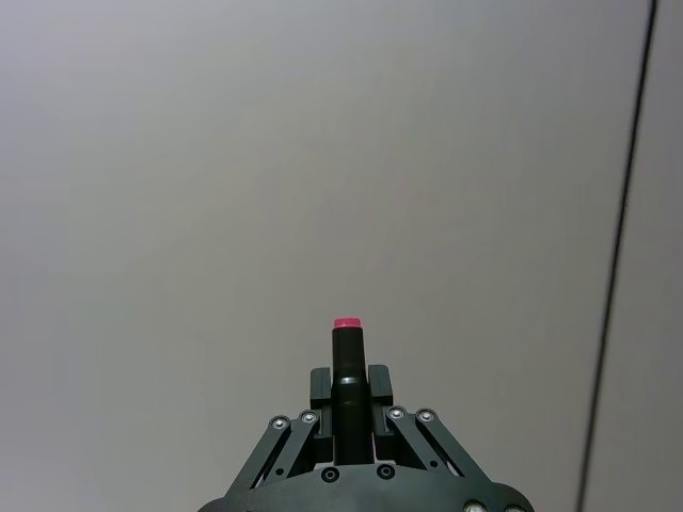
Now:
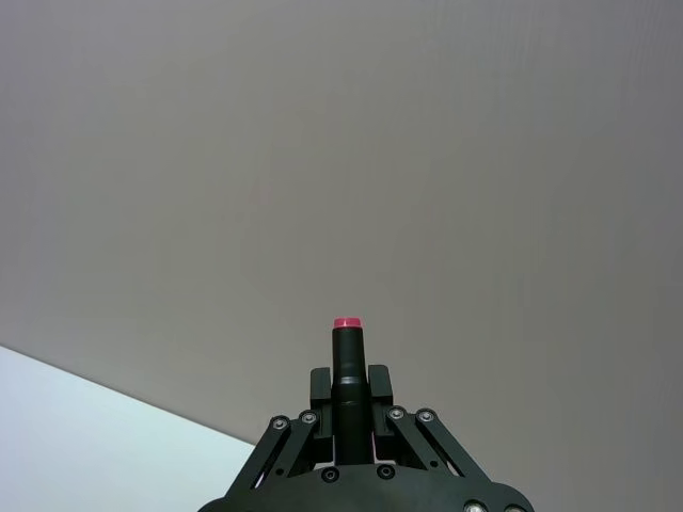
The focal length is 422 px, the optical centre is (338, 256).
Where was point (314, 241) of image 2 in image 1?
[192, 393]
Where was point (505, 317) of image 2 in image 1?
hidden
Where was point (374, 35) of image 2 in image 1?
[233, 240]
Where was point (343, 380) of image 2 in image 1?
on the gripper
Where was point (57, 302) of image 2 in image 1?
out of view
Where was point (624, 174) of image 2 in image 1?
[408, 359]
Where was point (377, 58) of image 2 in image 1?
[236, 257]
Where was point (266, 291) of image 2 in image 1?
[153, 433]
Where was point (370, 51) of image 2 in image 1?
[231, 252]
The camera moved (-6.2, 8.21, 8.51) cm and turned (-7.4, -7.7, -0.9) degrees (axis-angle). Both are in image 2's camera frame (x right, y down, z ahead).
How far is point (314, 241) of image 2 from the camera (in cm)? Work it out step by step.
In image 1: (192, 393)
Lens distortion: small
Corrected for the turn = (192, 393) rotated by (7.4, 7.7, 0.9) degrees = (255, 329)
Shift in y = 329 - 241 = 88 px
Pixels from centre = 329 - 256 = 73 px
Depth = (focal length * move down - pixels from centre * move ahead) / shift = (422 * 8.21 - 73 * 8.51) / 88 = (3464.62 - 621.23) / 88 = 2843.39 / 88 = 32.3 cm
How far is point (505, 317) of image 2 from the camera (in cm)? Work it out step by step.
In image 1: hidden, so can't triangulate
Depth ≈ 26.9 cm
